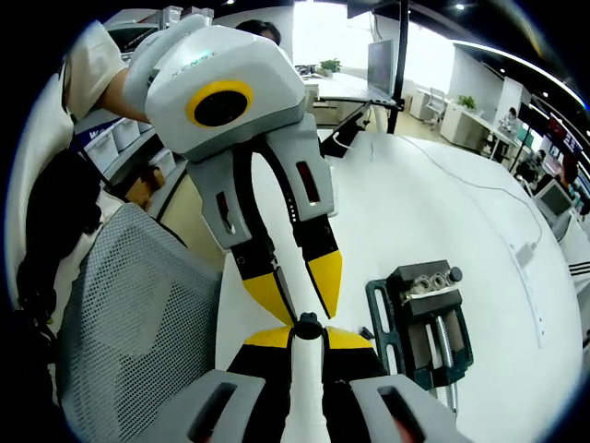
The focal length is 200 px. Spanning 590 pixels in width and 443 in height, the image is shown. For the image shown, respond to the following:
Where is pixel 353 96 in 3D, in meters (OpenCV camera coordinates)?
(0.169, -0.466, 0.528)

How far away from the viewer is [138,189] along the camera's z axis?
105.7cm

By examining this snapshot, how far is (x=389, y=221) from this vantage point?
301mm

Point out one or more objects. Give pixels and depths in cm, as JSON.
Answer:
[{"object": "stopper", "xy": [309, 324], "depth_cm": 11.6}]

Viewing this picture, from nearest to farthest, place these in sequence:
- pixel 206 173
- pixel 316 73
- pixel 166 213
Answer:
pixel 206 173 < pixel 166 213 < pixel 316 73

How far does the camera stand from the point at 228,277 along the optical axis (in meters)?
0.241

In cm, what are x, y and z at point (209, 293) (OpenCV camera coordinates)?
(-12.5, 7.9, 23.1)

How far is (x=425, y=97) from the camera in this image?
2.835m

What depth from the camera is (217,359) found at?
0.565 feet

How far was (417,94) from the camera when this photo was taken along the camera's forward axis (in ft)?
9.921

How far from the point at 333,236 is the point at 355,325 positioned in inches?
5.57

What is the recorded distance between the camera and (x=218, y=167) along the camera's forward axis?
0.103 metres

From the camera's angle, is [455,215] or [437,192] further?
[437,192]

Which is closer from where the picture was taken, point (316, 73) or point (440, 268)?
point (440, 268)

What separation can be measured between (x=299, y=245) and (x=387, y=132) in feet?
2.918

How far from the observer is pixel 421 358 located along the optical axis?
0.147 meters

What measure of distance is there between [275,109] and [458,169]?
2.085 feet

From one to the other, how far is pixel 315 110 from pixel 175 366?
3.875 meters
